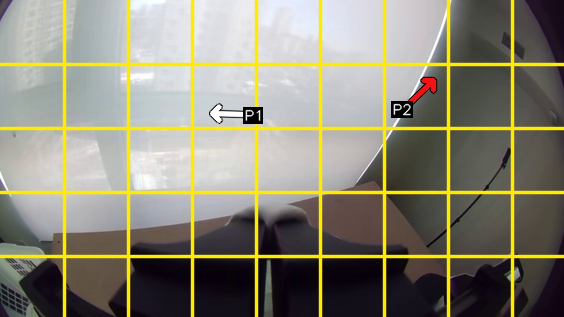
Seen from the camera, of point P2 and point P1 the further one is point P2.
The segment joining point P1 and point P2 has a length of 49.9 inches.
